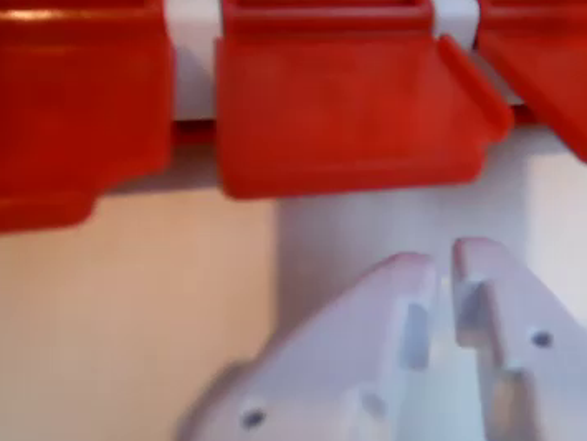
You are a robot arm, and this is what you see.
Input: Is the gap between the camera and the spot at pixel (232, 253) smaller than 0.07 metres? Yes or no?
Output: No
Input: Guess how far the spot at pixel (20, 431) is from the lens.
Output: ~0.088 metres
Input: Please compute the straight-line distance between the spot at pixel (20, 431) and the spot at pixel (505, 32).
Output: ~0.085 metres
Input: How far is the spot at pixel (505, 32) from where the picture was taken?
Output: ~0.069 metres
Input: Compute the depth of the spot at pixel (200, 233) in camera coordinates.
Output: ~0.090 metres
